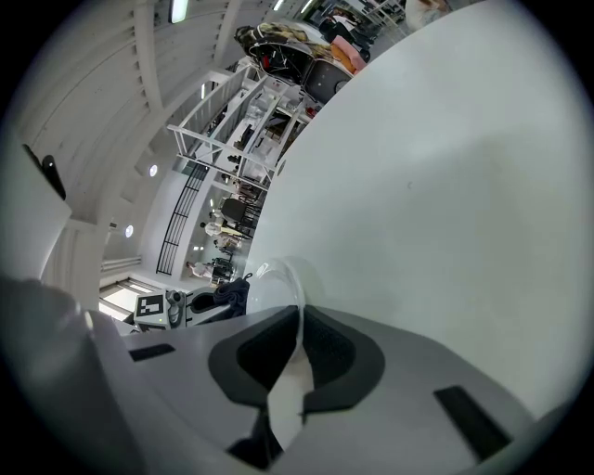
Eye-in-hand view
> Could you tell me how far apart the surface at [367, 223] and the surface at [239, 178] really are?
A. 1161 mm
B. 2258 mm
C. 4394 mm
B. 2258 mm
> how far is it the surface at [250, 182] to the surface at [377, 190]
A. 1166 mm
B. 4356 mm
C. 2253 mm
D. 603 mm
C. 2253 mm
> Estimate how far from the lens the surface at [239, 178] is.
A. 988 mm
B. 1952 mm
B. 1952 mm
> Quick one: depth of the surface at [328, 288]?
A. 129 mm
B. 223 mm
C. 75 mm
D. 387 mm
A. 129 mm
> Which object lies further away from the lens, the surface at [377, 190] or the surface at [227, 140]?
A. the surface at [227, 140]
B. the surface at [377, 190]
A. the surface at [227, 140]
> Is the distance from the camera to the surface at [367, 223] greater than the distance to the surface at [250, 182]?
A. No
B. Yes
A. No
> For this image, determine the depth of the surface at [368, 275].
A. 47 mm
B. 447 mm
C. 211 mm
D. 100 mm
D. 100 mm
